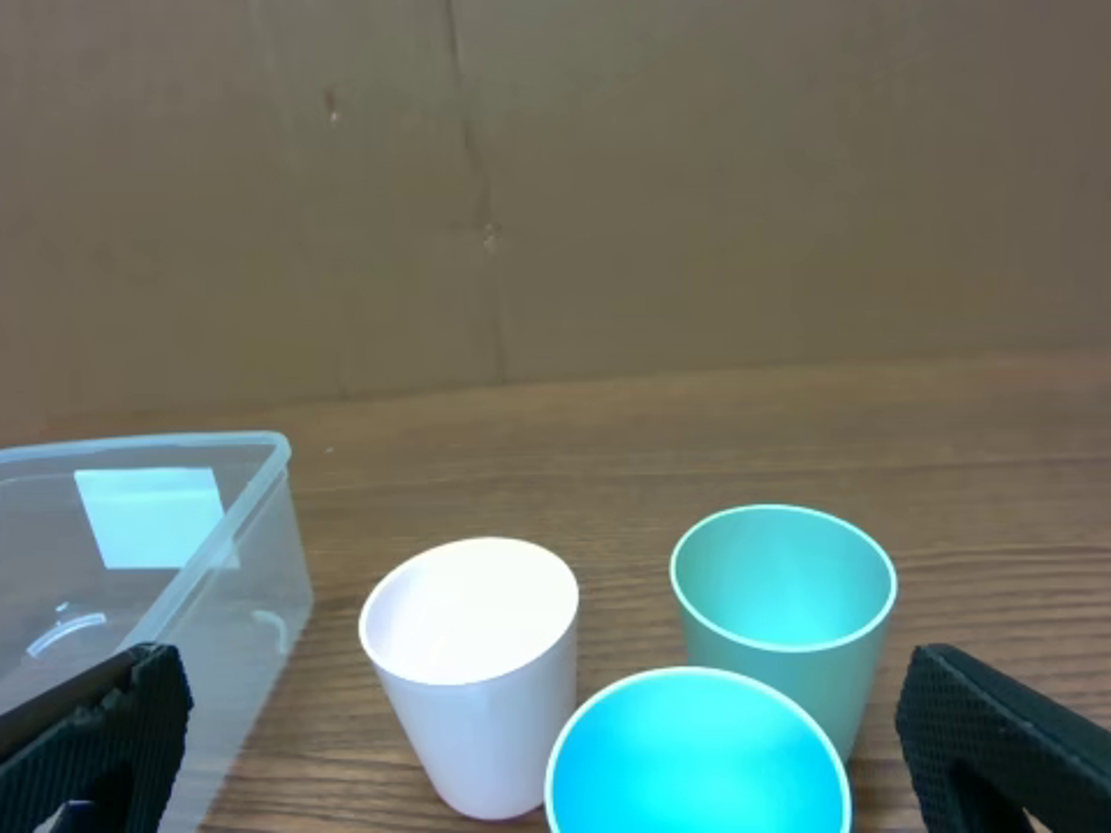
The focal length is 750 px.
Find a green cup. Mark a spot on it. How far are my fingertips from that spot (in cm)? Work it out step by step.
Where the fingertips would meet: at (530, 689), depth ~ 9.5 cm
Green cup: at (783, 575), depth ~ 29.9 cm
Ahead = object depth - fingertip depth = 29.9 - 9.5 = 20.4 cm
Right of the fingertips ~ 10.0 cm
Down from the fingertips ~ 2.9 cm
Total distance = sqrt(ahead**2 + right**2 + down**2) = sqrt(20.4**2 + 10.0**2 + 2.9**2) = 22.9 cm
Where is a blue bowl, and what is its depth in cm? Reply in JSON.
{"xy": [690, 753], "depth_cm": 22.9}
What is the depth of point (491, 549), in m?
0.293
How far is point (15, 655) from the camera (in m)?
0.383
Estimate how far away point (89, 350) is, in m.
0.670
